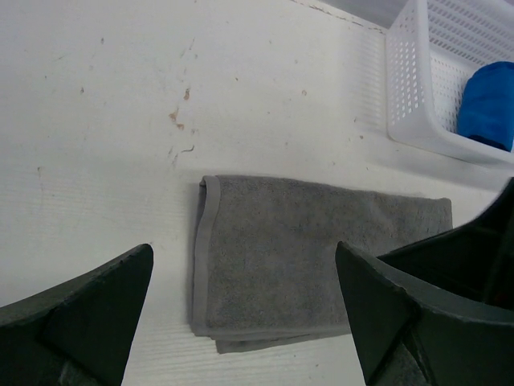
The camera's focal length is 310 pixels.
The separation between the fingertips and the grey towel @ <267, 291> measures 21.8 cm.
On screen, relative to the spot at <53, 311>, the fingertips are higher.
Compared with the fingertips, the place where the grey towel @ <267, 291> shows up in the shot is lower.
